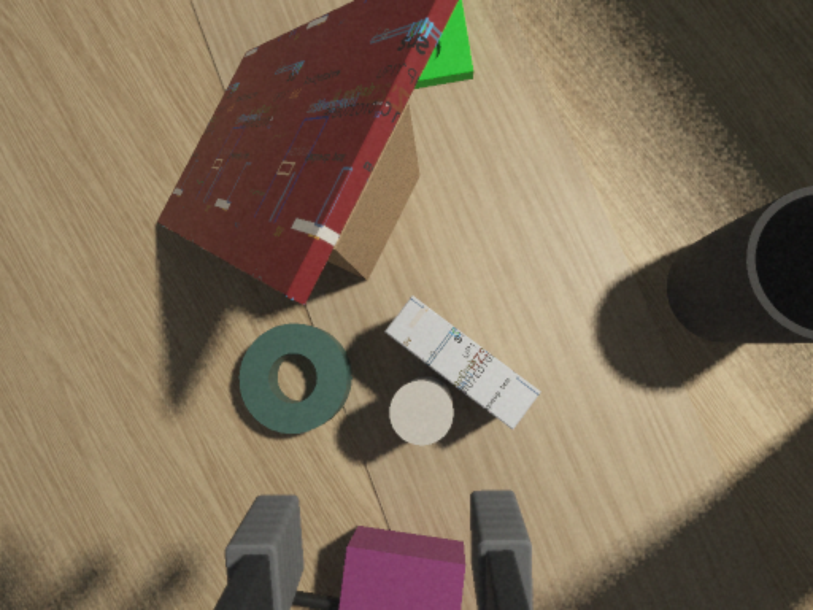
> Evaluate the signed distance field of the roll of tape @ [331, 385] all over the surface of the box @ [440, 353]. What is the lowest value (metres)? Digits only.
0.035
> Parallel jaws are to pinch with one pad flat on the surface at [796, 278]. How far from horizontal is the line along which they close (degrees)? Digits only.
2
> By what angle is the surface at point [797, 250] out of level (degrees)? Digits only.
88
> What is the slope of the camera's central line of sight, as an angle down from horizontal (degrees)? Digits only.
83
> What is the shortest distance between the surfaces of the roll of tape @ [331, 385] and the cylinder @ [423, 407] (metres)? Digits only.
0.034
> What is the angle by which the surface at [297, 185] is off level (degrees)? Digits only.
47
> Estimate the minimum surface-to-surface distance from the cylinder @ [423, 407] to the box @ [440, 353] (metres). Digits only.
0.005
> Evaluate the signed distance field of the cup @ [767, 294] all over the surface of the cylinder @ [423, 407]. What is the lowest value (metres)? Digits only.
0.153
